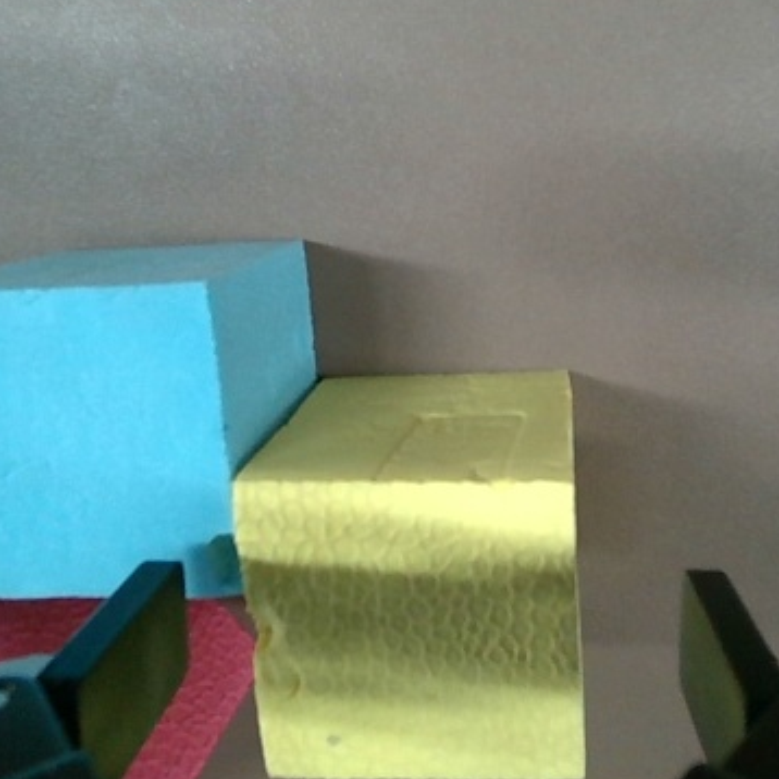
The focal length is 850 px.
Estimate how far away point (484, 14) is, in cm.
18.6
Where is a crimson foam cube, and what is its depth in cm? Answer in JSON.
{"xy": [201, 703], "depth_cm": 19.3}
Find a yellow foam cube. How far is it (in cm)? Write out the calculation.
Pixel: (418, 579)
Edge pixels: (245, 588), (578, 576)
Apparent span = √((578 − 245)² + (588 − 576)²) = 333 px
Physical span ≈ 5.8 cm
Distance from the camera = focal length × physical span ÷ apparent span = 850 × 5.8 ÷ 333 = 14.8 cm
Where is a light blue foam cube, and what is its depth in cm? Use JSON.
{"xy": [92, 403], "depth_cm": 14.8}
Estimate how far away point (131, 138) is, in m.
0.20
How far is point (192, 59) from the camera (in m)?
0.19
